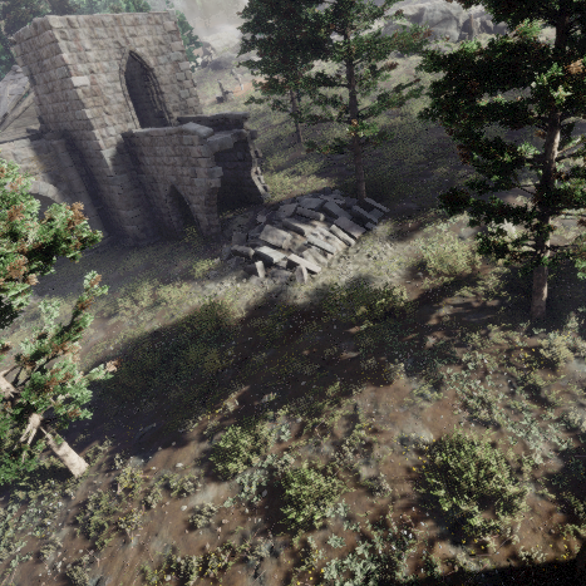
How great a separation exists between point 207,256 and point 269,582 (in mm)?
13134

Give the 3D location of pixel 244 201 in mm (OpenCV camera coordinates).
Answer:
(-2448, -4734, 20942)

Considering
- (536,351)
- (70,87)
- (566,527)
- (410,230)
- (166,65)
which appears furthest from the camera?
(166,65)

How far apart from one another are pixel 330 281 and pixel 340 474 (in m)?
6.80

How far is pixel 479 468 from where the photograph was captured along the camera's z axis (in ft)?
23.4

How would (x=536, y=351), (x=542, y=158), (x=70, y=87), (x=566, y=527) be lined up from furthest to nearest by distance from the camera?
(x=70, y=87), (x=536, y=351), (x=542, y=158), (x=566, y=527)

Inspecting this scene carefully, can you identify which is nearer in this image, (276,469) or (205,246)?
(276,469)

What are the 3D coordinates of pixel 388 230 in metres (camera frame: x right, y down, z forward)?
(3.62, -2.36, 14.79)

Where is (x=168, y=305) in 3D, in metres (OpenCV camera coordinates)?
(-4.61, 0.47, 15.55)

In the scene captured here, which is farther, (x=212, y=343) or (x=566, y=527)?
(x=212, y=343)

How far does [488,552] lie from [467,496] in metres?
0.93

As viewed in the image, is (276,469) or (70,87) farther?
(70,87)

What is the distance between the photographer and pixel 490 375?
8.78 meters

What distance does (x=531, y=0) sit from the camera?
613 centimetres

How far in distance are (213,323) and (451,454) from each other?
349 inches

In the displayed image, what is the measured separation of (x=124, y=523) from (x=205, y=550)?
1.99 metres

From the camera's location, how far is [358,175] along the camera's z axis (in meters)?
16.5

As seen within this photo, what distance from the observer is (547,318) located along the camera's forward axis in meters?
9.56

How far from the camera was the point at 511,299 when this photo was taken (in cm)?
1032

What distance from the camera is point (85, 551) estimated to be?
878 cm

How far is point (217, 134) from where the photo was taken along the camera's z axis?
1832 cm

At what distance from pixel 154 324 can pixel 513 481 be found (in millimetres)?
12172

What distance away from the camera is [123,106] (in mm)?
19029
